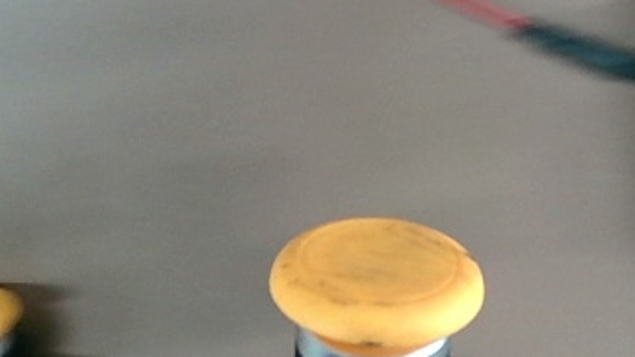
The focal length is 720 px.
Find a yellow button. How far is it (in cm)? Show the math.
Location: (383, 287)
Opposite edges: (272, 288), (481, 288)
Apparent size = 481 - 272 = 209 px
Actual size ≈ 3.8 cm
Distance = focal length · actual size / apparent size = 720 · 3.8 / 209 = 13.1 cm
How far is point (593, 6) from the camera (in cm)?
25.6
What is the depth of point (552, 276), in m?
0.299
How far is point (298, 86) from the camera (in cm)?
26.9
